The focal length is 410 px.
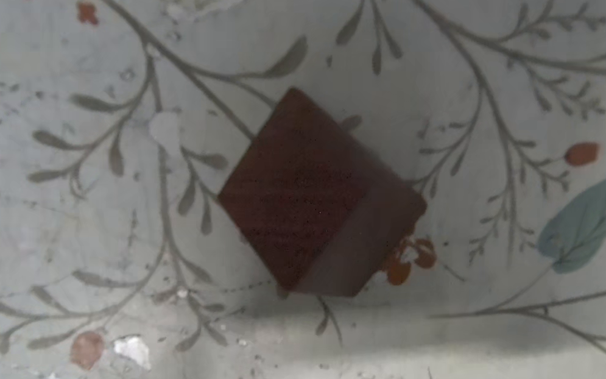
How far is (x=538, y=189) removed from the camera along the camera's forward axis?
0.313ft

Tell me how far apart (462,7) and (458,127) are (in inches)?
0.91

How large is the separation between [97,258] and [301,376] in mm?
57

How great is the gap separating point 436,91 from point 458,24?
1.3 cm

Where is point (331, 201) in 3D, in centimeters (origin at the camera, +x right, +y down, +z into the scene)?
(0.6, 0.3, 7.8)

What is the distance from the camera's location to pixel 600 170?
94 mm

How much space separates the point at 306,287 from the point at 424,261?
3.4 centimetres

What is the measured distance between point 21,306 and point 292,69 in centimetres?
8.2

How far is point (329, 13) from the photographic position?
0.287 ft

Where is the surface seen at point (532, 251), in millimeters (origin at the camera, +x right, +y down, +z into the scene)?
(60, 15, 99)

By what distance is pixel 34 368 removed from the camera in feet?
0.35

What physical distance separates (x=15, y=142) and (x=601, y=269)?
14.2 cm

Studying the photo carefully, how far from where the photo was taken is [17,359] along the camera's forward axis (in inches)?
4.19

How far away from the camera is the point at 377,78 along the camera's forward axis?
90mm

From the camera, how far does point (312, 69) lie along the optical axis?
0.09m

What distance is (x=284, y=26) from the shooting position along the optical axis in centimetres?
8.8

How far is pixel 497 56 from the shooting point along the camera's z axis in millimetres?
89

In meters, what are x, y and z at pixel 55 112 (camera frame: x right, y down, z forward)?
(-0.050, -0.014, 0.093)
